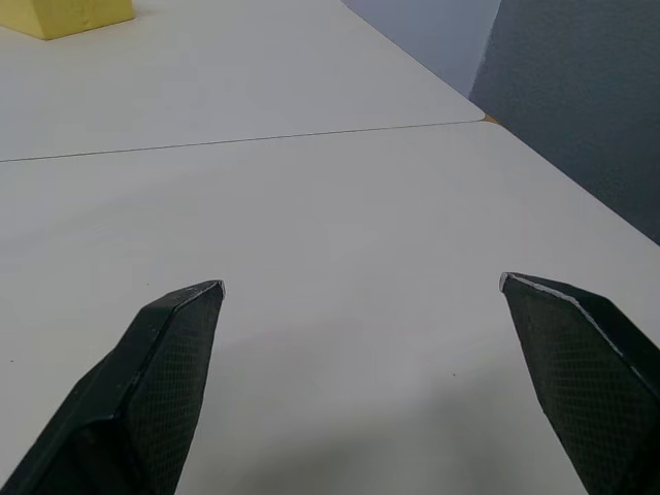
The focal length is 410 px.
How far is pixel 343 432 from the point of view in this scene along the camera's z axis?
0.415 feet

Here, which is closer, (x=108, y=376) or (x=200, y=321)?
(x=108, y=376)

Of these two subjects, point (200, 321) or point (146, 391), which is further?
point (200, 321)

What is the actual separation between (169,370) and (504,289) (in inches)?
3.16

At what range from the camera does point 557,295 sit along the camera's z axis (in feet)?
0.259

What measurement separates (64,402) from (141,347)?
0.042 feet

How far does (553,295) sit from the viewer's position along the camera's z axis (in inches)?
3.15

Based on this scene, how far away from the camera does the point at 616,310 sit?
0.071 m

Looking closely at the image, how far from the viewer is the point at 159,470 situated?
0.214 feet

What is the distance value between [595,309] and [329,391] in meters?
0.087

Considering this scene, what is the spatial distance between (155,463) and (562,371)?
7.4cm

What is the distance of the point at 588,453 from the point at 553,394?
13 mm

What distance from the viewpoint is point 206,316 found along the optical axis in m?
0.090

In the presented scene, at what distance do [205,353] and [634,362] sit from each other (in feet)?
0.256

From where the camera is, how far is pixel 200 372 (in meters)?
0.085

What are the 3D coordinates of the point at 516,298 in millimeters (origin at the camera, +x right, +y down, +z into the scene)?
(46, 12, 96)

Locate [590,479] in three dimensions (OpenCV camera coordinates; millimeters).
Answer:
(46, 40, 69)

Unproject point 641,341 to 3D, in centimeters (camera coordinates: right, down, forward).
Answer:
(5.1, 1.5, 6.4)

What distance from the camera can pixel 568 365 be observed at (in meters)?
0.075

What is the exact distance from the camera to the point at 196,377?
0.082 metres
